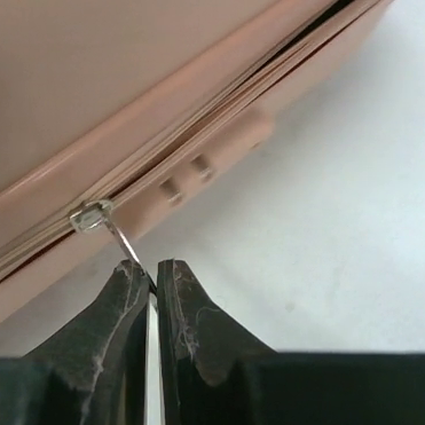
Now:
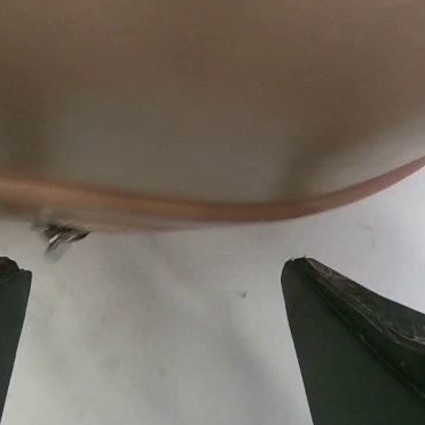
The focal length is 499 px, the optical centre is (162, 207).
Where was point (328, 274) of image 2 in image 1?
on the gripper
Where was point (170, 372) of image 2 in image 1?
out of view
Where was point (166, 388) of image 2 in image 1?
out of view
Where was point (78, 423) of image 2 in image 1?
out of view
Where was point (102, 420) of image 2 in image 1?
out of view
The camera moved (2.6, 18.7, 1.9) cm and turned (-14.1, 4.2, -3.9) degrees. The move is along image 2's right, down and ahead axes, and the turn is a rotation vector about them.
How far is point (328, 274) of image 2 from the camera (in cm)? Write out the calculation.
In image 1: it moves with the camera, so can't triangulate
Depth by eye ≈ 12.5 cm
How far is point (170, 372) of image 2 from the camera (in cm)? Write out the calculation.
In image 1: out of view, so can't triangulate
Depth by eye ≈ 23.2 cm
